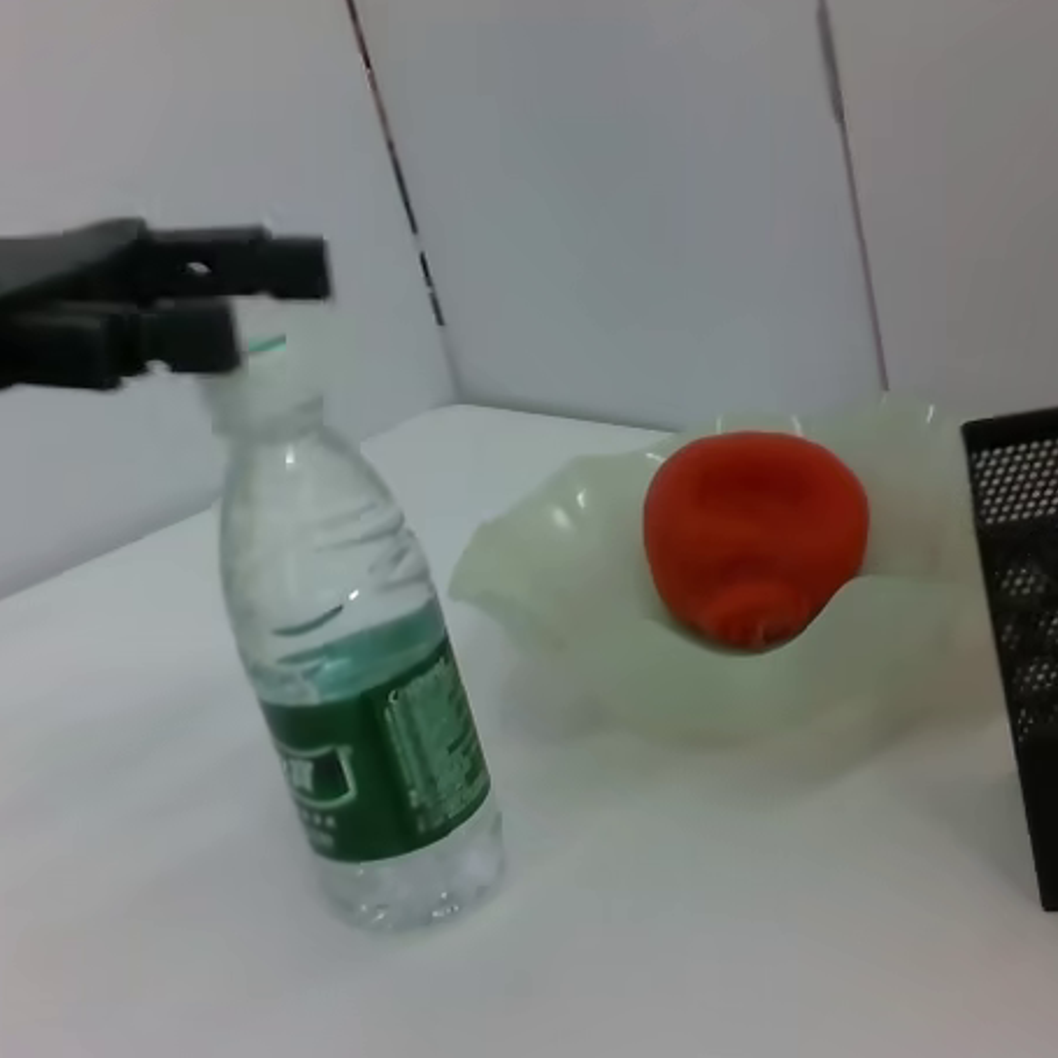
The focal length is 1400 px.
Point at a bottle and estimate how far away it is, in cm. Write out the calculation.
Pixel: (331, 598)
Edges: (238, 307), (432, 921)
Apparent size = √((432 − 238)² + (921 − 307)²) = 644 px
True size ≈ 18.7 cm
Depth = focal length × true size / apparent size = 1400 × 18.7 / 644 = 40.7 cm
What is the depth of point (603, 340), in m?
0.830
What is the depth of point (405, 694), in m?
0.398
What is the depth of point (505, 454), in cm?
85.5
